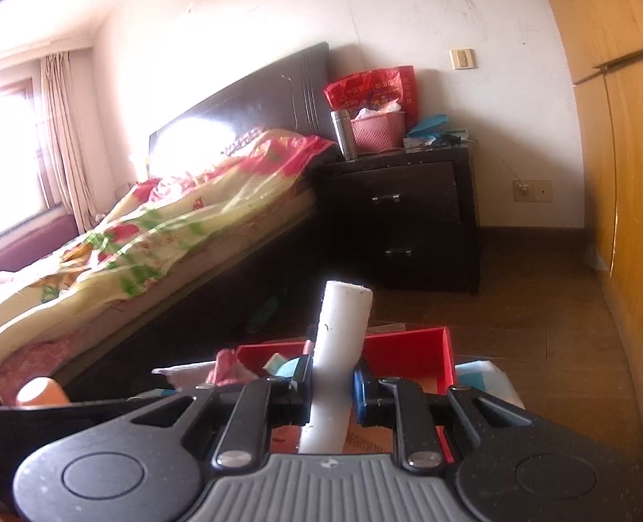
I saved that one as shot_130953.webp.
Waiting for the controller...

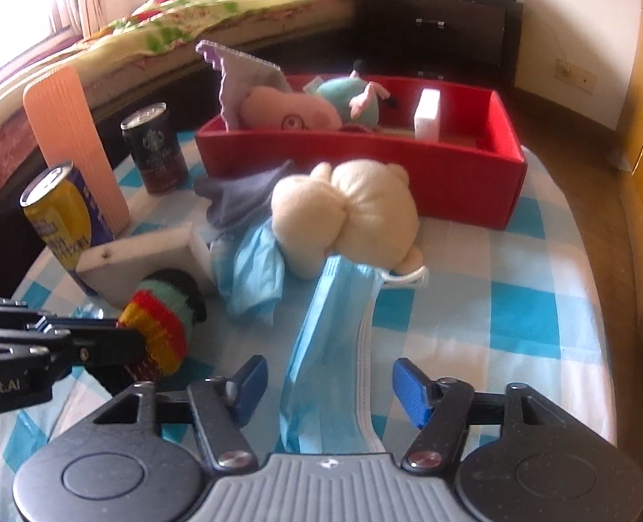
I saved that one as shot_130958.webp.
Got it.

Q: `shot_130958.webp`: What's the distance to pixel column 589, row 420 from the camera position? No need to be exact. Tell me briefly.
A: Roughly 13 cm from the viewpoint.
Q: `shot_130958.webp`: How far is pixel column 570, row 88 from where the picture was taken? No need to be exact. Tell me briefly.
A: About 82 cm.
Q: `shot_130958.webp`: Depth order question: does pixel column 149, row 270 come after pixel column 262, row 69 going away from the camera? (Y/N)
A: N
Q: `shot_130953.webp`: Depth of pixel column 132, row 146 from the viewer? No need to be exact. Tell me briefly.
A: Close to 225 cm.
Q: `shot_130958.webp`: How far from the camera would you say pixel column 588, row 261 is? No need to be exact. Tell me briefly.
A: About 21 cm from the camera.
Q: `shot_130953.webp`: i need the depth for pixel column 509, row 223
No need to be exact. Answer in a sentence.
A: That's 114 cm.
